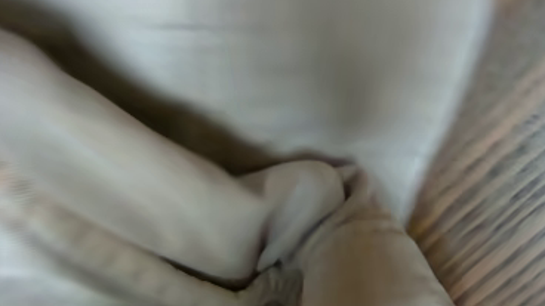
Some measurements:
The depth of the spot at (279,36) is 0.093 meters.
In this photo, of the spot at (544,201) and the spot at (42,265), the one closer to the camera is the spot at (544,201).
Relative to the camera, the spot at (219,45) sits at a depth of 0.096 meters.
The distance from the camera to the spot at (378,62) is 0.093 meters.
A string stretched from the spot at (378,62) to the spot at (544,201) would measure 0.045 meters.
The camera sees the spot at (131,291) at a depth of 0.117 meters.
